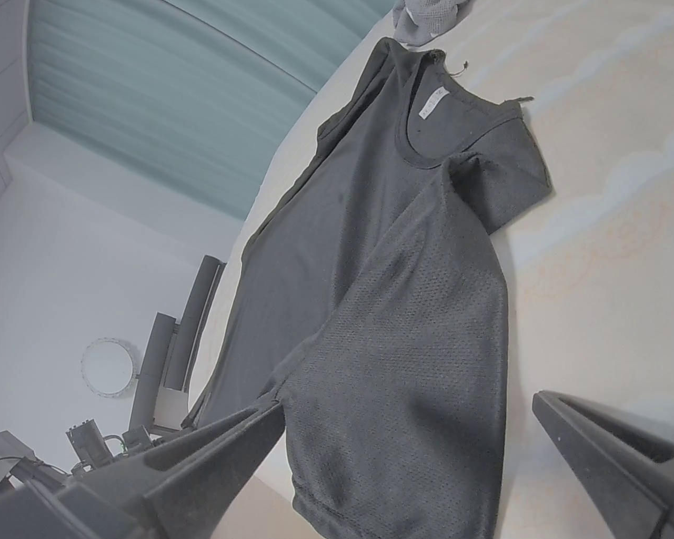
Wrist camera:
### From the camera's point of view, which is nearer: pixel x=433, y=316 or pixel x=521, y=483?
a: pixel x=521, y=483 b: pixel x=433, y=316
a

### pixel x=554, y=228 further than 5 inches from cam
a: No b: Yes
a

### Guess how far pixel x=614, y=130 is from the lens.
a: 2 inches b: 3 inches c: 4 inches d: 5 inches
b

